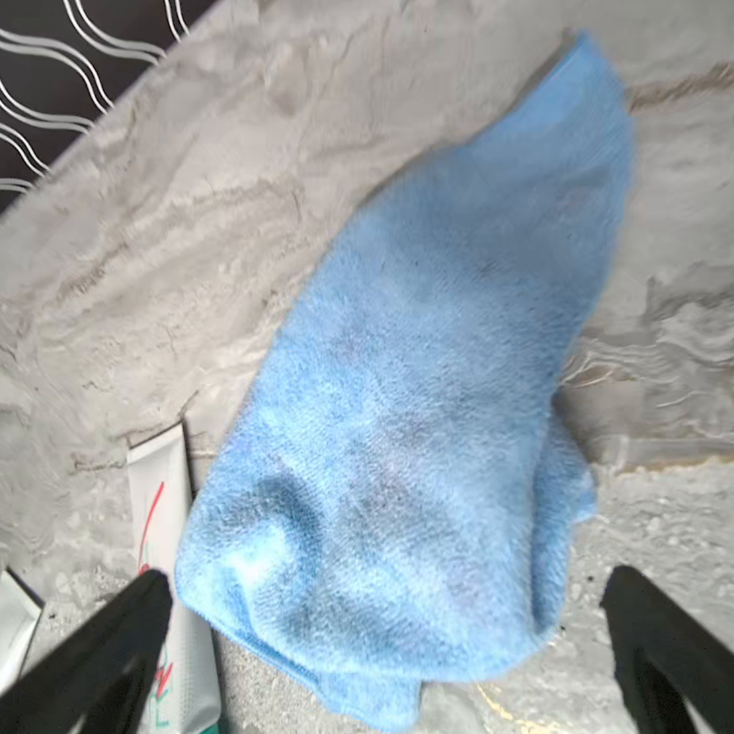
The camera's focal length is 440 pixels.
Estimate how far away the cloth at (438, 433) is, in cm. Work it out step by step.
Physical size ≈ 27.6 cm
Edges: (312, 690), (614, 77)
Apparent size = √((614 − 312)² + (690 − 77)²) = 683 px
Distance = focal length × physical size ÷ apparent size = 440 × 27.6 ÷ 683 = 17.8 cm
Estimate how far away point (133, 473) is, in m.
0.268
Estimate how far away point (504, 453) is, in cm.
15.9
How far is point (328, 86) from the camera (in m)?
0.242
